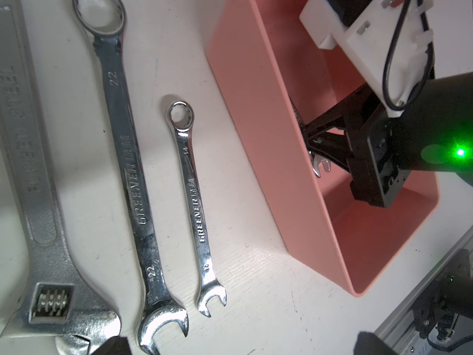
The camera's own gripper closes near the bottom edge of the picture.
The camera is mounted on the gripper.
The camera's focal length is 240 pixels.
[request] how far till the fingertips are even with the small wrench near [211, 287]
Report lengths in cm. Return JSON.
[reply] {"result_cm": 10.2}
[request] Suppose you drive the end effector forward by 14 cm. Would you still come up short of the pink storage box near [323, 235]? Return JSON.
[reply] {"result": false}
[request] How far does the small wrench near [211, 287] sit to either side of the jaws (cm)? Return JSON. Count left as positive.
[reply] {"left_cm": 3.0}
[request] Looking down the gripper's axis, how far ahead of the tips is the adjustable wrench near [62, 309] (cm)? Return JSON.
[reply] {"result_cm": 5.3}
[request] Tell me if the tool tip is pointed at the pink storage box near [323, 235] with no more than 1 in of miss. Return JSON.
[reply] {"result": false}
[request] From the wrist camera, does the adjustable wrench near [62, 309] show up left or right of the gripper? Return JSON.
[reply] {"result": "left"}
